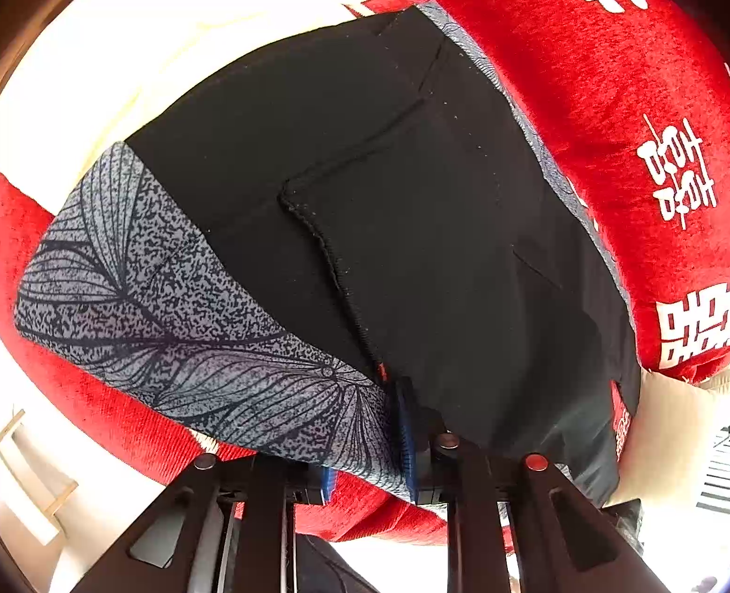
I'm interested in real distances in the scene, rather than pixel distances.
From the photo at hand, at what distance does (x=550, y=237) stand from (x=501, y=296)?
0.338 ft

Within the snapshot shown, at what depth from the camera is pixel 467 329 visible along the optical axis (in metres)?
0.138

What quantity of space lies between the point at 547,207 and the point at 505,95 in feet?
0.348

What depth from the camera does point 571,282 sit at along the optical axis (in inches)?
7.95

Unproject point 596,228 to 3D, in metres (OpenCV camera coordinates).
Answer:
(0.313, -0.097, 0.290)

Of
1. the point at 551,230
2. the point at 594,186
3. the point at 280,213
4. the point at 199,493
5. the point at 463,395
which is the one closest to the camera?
the point at 199,493

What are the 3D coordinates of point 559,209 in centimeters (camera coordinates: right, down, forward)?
(18.7, -8.6, 22.3)

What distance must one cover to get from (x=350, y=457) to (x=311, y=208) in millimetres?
89

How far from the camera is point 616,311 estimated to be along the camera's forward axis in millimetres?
264

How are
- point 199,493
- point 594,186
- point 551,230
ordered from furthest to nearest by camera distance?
point 594,186 > point 551,230 > point 199,493

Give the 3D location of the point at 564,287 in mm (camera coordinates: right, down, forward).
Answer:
(160, -9, 192)

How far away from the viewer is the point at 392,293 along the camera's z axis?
0.399 feet

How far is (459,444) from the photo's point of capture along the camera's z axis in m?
0.076

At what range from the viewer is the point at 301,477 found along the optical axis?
69 mm

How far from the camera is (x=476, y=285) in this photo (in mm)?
142

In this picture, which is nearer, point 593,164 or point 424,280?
point 424,280

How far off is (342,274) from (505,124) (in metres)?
0.180

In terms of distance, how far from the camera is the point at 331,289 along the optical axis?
0.109 metres

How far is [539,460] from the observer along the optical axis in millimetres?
64

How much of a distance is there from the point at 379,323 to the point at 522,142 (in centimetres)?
20.3

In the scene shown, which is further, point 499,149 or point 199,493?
point 499,149

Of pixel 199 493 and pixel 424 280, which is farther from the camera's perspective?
pixel 424 280

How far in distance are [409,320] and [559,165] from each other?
1.061ft
